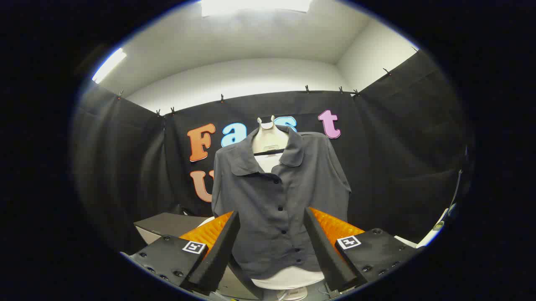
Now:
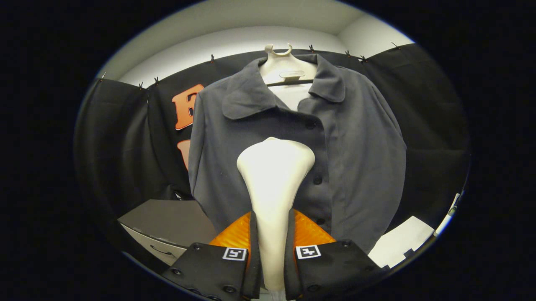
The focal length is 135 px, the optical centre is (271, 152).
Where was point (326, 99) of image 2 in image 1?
[288, 165]
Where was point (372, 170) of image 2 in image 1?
[319, 205]
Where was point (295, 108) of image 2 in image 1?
[270, 171]
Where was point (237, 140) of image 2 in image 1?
[239, 187]
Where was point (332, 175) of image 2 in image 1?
[289, 207]
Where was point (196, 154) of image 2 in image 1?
[216, 192]
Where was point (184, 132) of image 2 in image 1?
[198, 164]
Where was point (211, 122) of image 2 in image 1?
[225, 174]
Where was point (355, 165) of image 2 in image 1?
[304, 202]
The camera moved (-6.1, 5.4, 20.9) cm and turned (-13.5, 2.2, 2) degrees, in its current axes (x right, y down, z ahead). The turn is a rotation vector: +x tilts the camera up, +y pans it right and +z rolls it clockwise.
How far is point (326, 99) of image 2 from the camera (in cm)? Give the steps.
In image 1: (288, 165)
Lens distortion: too large to triangulate
Estimated depth: about 21.0 cm
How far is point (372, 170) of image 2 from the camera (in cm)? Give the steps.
In image 1: (319, 205)
Lens distortion: too large to triangulate
Estimated depth: about 21.3 cm
